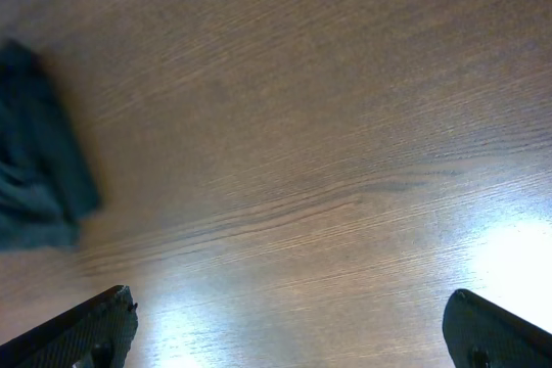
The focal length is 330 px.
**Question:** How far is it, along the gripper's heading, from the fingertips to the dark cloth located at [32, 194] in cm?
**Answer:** Counting only the direction the gripper points, the dark cloth is ahead of the jaw tips by 28.6 cm.

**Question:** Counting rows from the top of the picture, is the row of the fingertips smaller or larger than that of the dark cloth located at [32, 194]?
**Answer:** The row number is larger for the fingertips.

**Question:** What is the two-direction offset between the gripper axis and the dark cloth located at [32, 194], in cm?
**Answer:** To line the gripper up with the dark cloth located at [32, 194] in its own frame, it should move 31.7 cm left and 10.9 cm down.

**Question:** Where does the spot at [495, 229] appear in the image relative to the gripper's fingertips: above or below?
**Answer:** The spot at [495, 229] appears above the gripper's fingertips in the image.

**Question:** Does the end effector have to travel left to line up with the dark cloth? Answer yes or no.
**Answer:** Yes.

